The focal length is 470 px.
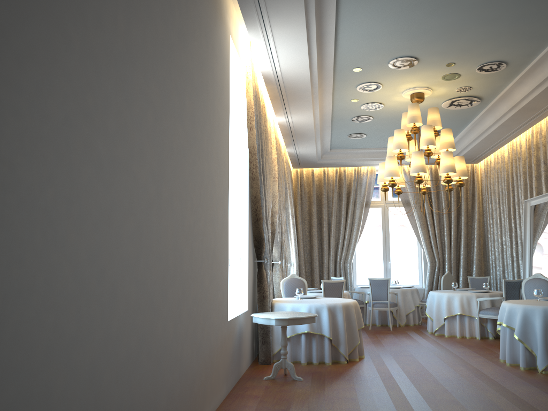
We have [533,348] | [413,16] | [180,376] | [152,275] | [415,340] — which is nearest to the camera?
[152,275]

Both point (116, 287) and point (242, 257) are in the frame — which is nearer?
point (116, 287)

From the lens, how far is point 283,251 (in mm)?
9523

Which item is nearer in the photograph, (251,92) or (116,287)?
(116,287)

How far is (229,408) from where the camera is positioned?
15.0 feet

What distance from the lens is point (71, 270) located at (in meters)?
1.99

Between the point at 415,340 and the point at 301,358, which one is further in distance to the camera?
the point at 415,340

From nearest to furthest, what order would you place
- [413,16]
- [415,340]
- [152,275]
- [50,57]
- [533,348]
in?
[50,57], [152,275], [413,16], [533,348], [415,340]

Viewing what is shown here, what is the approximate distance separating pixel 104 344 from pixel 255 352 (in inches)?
198

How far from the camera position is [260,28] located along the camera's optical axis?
17.8 feet

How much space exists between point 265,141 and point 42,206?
5.91 m

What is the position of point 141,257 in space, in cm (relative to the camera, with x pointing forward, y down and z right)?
(276, 30, -77)

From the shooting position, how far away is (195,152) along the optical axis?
395 centimetres

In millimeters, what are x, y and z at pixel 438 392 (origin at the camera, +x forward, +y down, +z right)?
(5103, 2011, 1764)

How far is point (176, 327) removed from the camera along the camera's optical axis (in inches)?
133

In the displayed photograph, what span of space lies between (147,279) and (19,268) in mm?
1214

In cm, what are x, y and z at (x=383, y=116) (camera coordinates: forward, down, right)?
(950, -177, 220)

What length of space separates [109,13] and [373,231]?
17907 mm

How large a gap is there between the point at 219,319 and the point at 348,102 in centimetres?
529

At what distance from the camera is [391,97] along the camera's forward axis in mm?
8396

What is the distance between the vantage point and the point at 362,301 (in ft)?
36.5

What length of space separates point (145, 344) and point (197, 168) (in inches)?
65.8

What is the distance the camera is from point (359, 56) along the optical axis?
676cm
